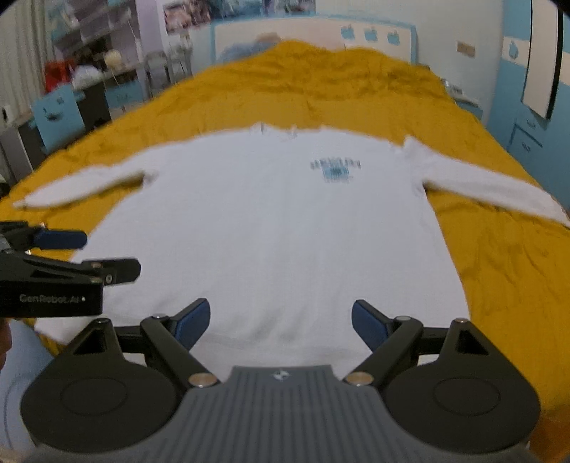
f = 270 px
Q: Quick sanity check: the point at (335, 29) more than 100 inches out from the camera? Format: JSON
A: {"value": false}
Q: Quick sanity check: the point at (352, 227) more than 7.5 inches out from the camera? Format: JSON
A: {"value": true}
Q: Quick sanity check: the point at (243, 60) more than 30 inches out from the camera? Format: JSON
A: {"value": true}
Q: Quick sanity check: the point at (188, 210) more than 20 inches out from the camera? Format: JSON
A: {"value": false}
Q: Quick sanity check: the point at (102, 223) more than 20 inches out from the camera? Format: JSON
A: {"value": false}
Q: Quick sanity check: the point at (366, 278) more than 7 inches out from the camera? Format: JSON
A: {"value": true}
